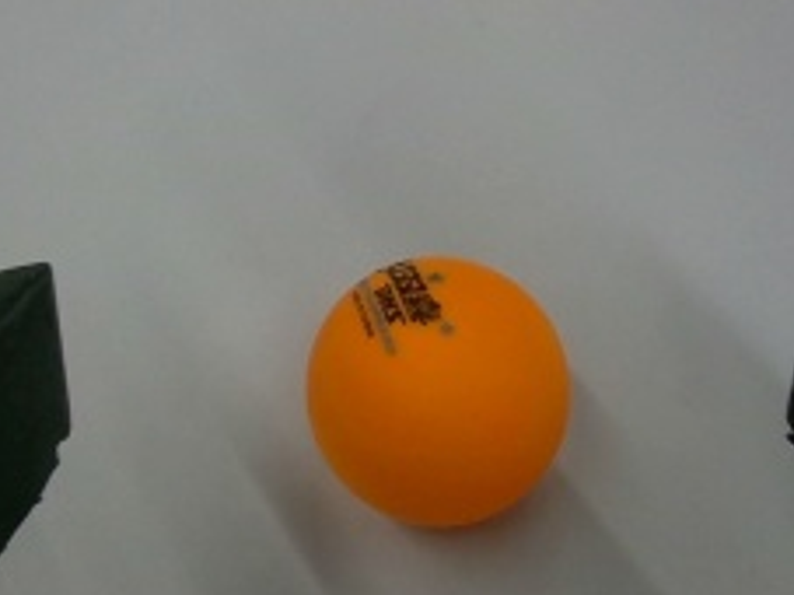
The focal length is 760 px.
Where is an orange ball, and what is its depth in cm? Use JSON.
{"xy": [438, 369], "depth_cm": 9.8}
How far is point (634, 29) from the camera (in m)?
0.182
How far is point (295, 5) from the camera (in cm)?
18.4
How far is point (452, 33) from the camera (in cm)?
18.1
